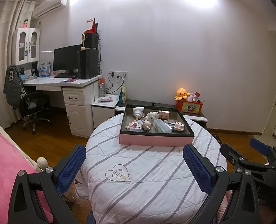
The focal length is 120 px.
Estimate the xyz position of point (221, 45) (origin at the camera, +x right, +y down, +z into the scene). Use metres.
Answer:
(1.239, -0.974, 1.191)

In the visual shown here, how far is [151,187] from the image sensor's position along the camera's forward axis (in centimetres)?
25.9

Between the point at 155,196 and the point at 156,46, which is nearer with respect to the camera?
the point at 155,196

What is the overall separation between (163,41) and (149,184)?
1543 millimetres

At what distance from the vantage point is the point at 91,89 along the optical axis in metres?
1.31

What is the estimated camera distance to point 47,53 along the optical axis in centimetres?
145.5

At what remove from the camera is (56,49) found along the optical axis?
49.88 inches

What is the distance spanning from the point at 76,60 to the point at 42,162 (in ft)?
4.57

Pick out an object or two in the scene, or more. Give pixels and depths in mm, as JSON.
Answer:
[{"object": "striped tabletop", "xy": [154, 175], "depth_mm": 296}, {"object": "black monitor", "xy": [65, 60], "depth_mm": 1332}]

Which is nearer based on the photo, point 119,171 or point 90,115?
point 119,171

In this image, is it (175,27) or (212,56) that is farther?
(212,56)

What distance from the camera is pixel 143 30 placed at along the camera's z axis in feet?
4.12

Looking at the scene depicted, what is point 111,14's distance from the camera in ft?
3.83

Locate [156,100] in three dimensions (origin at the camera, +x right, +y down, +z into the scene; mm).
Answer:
(256, -165, 1651)

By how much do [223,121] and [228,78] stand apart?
0.76 meters

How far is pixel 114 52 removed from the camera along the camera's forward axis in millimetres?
1418

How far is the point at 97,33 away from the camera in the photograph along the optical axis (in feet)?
4.26

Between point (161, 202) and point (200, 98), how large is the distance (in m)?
1.67
